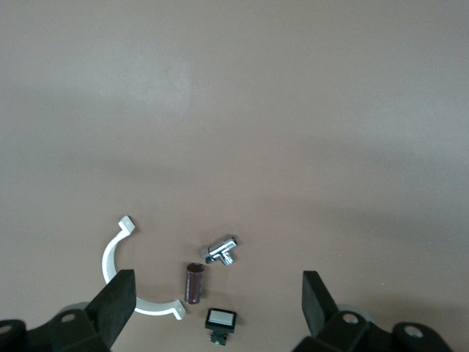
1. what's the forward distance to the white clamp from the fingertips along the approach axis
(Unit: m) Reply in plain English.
Counting only the direction the gripper points, the white clamp is ahead of the jaw tips by 0.318 m.
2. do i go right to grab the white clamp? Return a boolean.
False
